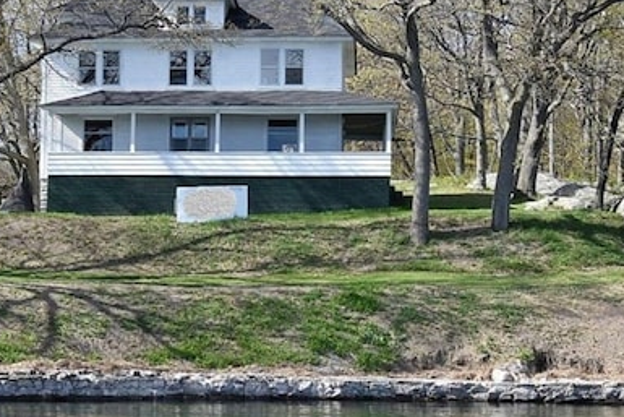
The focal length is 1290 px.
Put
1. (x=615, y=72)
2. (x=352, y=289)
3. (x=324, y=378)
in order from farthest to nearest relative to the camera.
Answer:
(x=615, y=72) → (x=352, y=289) → (x=324, y=378)

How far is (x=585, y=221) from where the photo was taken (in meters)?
40.1

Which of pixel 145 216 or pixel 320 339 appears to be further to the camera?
pixel 145 216

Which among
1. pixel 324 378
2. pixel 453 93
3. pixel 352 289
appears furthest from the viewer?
pixel 453 93

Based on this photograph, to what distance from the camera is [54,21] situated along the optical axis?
4199cm

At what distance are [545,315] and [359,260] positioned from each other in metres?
7.60

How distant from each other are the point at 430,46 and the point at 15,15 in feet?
55.7

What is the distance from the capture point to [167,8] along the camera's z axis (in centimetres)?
4485

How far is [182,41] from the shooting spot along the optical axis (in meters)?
38.8

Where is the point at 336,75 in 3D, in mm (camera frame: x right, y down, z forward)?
(850, -4656, 45281)

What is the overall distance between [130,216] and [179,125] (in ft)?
15.1

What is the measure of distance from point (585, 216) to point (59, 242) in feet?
53.6

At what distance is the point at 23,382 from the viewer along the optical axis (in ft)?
83.6

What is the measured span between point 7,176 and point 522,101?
33927mm

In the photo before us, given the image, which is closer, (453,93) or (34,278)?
(34,278)

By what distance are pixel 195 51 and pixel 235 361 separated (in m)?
19.5

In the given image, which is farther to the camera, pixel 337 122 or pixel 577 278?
pixel 337 122

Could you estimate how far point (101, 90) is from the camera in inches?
1797

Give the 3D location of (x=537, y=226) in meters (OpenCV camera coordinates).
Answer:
(6.88, 0.55, 39.54)

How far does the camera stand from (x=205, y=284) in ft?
107

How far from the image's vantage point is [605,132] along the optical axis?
40.9m

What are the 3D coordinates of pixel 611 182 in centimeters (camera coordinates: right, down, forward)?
(1569, -135, 6784)

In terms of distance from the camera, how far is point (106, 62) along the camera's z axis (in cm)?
4594
